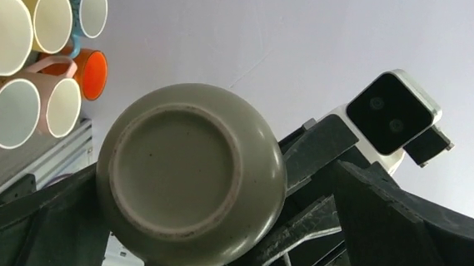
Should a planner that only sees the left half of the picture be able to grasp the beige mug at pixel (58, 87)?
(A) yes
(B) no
(A)

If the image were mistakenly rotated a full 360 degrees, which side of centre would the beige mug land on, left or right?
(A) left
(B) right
(A)

